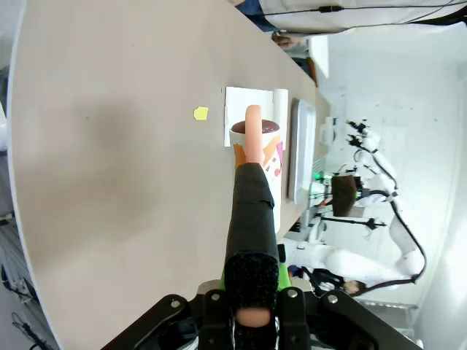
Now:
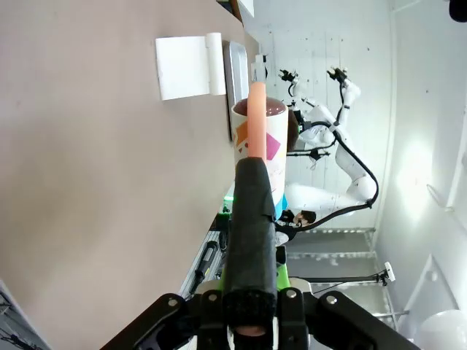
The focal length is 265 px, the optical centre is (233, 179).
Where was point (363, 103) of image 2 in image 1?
[424, 177]
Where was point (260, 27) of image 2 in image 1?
[334, 89]
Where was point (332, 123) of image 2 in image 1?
[390, 193]
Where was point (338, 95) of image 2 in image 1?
[401, 165]
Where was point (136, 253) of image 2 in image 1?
[168, 282]
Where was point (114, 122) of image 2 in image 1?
[173, 157]
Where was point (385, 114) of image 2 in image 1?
[446, 189]
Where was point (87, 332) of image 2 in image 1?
[98, 338]
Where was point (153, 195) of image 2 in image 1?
[198, 233]
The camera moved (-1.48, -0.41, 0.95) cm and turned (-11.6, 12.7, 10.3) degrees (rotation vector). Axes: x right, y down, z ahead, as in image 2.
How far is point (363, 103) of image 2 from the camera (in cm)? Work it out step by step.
In image 1: (424, 177)
Lens distortion: too large to triangulate
Depth ≈ 345.0 cm
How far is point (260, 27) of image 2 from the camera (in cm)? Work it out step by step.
In image 1: (334, 89)
Lens distortion: too large to triangulate
Depth ≈ 339.8 cm
